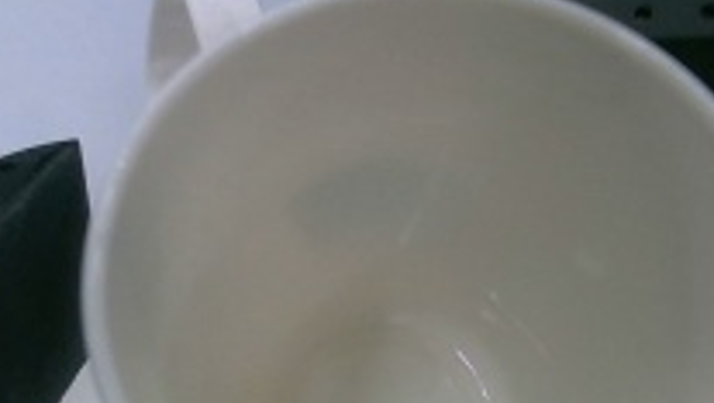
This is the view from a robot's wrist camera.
[request] What's the camera depth reading for point (457, 29) in inches?
[reply] 3.6
[request] Please tell me the depth of point (636, 328) as seen from the camera. (in inches)
[reply] 3.6
[request] Which of point (205, 36) and point (639, 356) is the camera farther from?
[reply] point (205, 36)
[request] How far do you reckon point (284, 67) is from point (205, 36) in inches?
[reply] 6.0
